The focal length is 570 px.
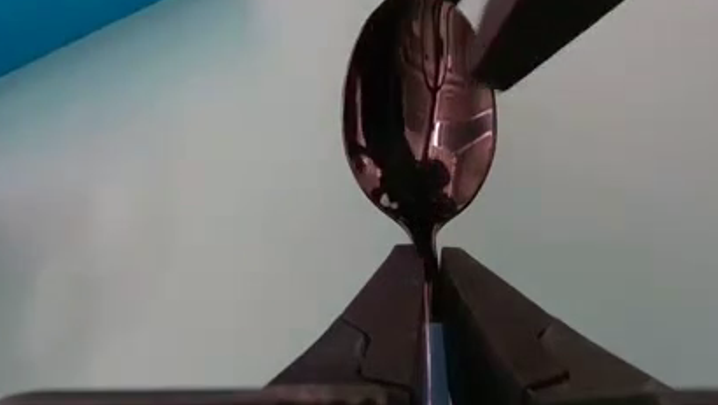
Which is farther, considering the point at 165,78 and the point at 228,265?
the point at 165,78

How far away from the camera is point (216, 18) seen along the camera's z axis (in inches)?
13.97

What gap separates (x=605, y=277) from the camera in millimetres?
206

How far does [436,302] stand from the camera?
0.09 metres

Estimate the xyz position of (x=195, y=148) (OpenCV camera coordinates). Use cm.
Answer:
(-8.3, -2.8, 28.9)

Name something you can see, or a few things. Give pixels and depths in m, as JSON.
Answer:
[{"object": "light-blue-handled spoon", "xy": [422, 111], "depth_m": 0.107}]

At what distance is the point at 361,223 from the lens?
0.792 feet

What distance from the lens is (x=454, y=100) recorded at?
10.8 cm

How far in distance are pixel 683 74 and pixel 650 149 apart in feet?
0.17

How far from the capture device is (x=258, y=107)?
29.8 centimetres

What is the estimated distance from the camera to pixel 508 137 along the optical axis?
0.830ft

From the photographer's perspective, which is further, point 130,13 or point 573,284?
point 130,13

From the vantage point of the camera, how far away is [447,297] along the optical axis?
8.9 centimetres

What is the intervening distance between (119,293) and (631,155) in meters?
0.22

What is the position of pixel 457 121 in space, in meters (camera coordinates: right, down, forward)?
(0.019, -0.016, 0.109)

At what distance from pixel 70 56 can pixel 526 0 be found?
1.123 ft

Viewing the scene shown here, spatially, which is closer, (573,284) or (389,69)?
(389,69)

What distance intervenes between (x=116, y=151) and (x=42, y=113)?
70 mm
